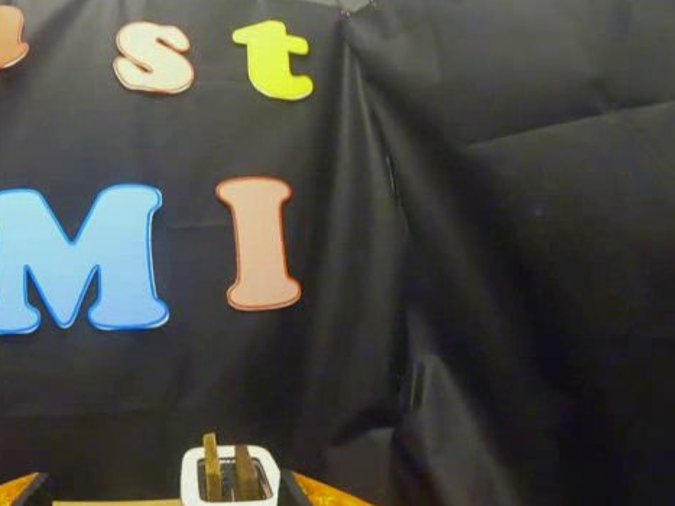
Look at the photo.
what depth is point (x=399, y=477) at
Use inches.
35.3
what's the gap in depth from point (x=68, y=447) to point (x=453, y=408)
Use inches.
7.7
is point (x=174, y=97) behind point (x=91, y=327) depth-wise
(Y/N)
Y
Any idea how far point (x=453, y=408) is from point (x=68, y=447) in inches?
30.1
